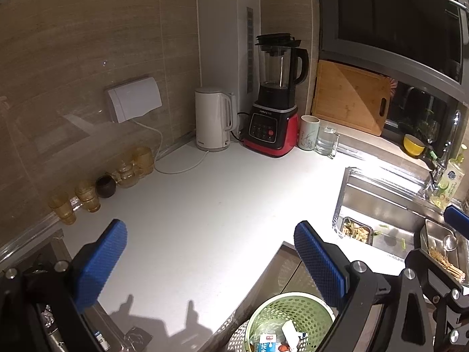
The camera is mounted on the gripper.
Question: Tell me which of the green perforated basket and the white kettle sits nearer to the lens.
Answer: green perforated basket

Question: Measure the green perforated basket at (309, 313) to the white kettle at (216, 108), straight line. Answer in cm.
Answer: 80.2

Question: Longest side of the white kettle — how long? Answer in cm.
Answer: 25.9

